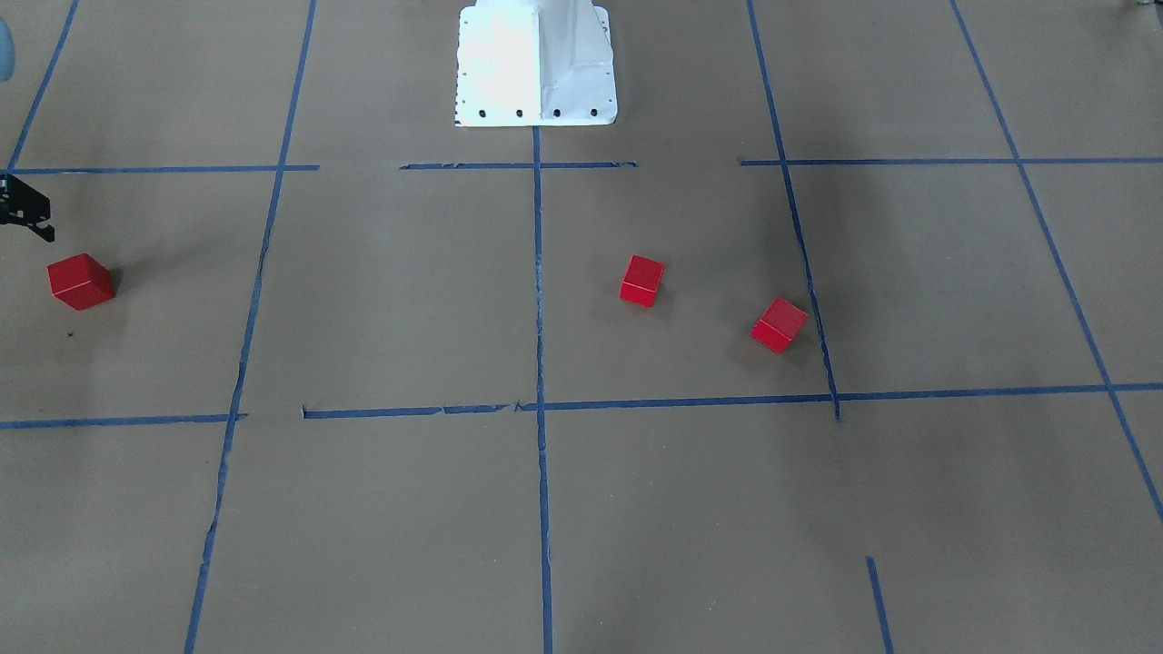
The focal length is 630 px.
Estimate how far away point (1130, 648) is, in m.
0.749
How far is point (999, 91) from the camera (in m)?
1.118
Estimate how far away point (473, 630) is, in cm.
72.5
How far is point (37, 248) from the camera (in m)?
0.893
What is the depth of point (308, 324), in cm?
87.1
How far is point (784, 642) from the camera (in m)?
0.731
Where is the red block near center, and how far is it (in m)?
(641, 282), 0.863 m
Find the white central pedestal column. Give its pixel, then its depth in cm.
(520, 62), 99.6 cm
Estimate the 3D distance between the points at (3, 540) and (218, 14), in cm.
88.0
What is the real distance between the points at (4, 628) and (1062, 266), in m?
1.477
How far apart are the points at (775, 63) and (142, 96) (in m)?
1.064
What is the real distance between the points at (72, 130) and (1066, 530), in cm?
153.5
